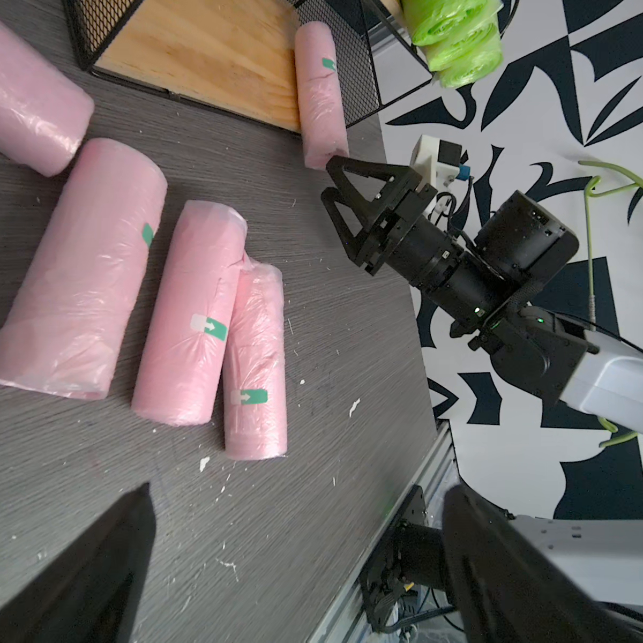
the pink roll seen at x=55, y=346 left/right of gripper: left
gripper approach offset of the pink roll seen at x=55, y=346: 7.7 cm
